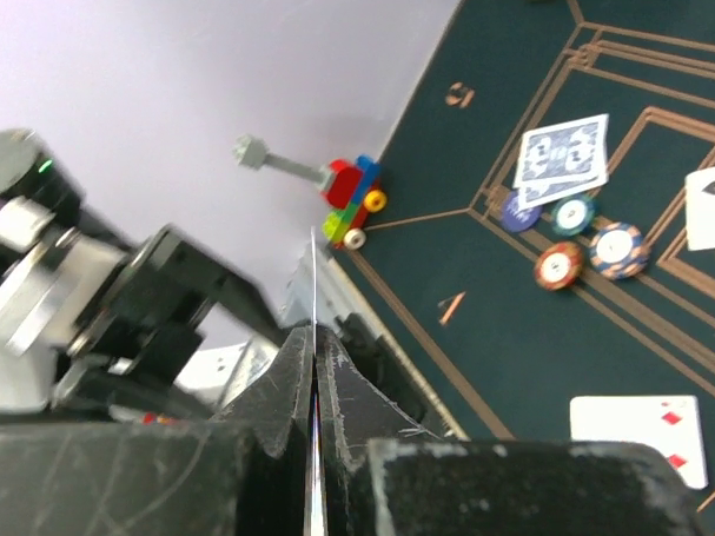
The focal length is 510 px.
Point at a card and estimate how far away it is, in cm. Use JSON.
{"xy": [562, 149], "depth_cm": 50.4}
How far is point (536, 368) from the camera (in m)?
0.48
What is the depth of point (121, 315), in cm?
29.4
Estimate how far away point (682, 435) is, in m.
0.37
